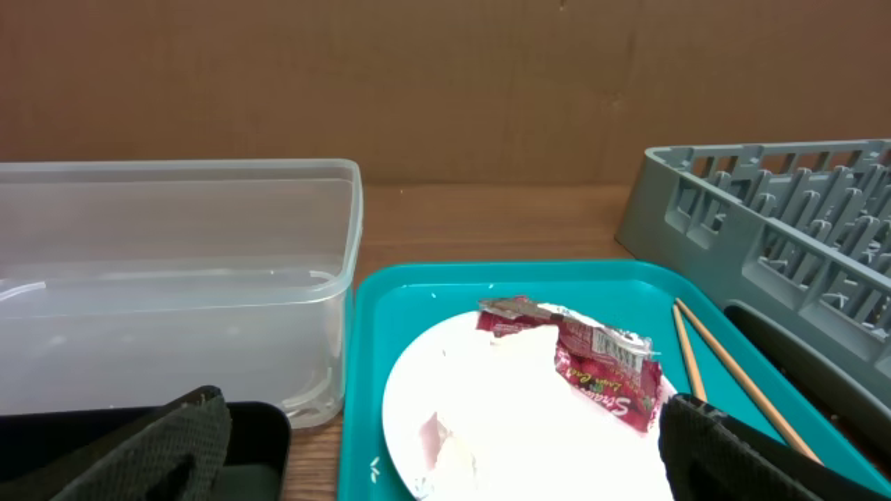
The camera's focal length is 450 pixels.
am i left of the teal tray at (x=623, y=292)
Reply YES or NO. YES
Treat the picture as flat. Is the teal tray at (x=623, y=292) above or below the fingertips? above
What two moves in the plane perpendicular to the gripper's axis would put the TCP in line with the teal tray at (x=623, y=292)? right 16.1cm; down 14.4cm
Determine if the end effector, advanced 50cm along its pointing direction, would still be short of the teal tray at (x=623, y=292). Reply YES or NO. NO
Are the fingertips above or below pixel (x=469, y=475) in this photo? above
